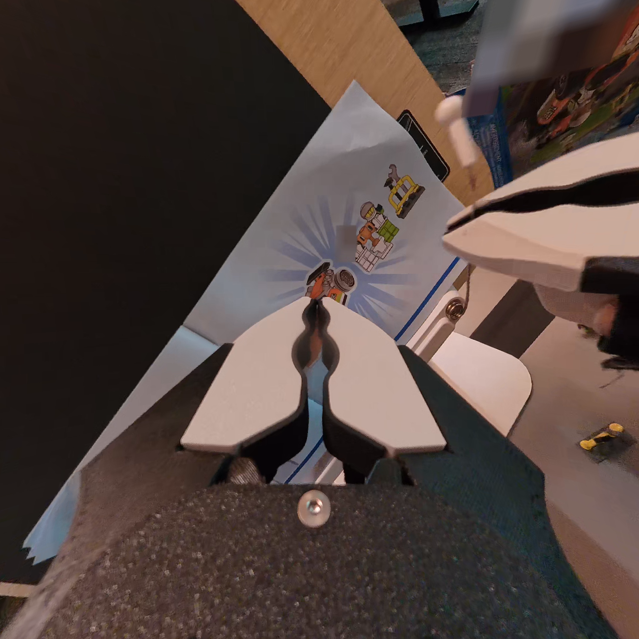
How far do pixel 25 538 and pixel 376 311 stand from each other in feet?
0.672

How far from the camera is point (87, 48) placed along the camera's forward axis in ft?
0.305

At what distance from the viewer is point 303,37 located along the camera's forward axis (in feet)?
0.366

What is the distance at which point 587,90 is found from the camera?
0.761 feet

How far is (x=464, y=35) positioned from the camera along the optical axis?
1.473 m

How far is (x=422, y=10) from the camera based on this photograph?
1636mm

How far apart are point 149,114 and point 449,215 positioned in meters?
0.142

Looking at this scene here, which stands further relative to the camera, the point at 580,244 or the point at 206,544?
the point at 580,244

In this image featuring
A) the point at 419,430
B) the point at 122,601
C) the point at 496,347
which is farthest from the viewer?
the point at 496,347

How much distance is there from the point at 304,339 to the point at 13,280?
113 millimetres

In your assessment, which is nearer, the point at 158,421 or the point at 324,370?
the point at 158,421

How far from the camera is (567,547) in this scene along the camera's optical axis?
0.685ft

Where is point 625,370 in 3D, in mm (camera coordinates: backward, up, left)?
(-224, -42, -250)

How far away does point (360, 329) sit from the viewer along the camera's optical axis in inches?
4.08

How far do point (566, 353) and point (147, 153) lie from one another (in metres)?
0.337

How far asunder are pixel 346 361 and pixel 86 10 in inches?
5.67

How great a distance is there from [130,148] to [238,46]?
0.188 feet

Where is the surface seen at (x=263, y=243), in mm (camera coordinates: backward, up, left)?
(-126, 35, 26)

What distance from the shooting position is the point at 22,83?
90mm

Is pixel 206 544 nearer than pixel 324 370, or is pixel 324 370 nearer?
pixel 206 544

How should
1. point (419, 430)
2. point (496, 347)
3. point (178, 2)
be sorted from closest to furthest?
point (419, 430) → point (178, 2) → point (496, 347)

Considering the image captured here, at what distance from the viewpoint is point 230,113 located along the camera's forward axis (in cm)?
11.0

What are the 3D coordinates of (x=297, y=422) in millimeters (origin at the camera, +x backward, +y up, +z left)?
(-70, -26, 6)
